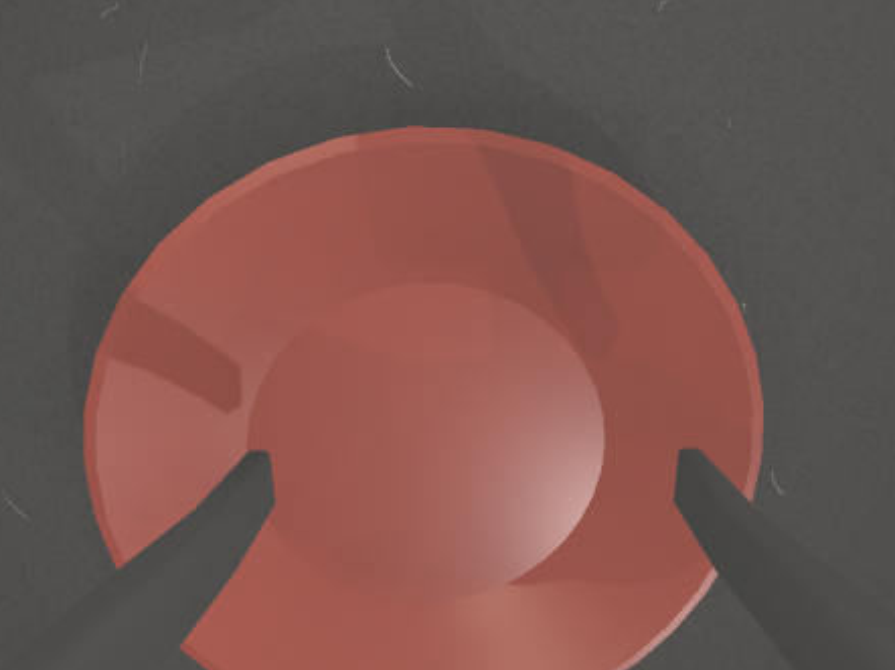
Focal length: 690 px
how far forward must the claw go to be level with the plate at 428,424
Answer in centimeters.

About 2.5 centimeters along the axis.

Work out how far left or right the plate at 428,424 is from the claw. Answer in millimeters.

About 11 millimeters to the left.

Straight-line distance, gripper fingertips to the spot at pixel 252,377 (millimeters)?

The fingertips are 57 millimeters from the spot at pixel 252,377.

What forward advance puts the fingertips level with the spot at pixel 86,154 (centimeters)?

Estimated 1.4 centimeters.

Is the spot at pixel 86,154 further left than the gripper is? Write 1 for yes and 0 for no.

1

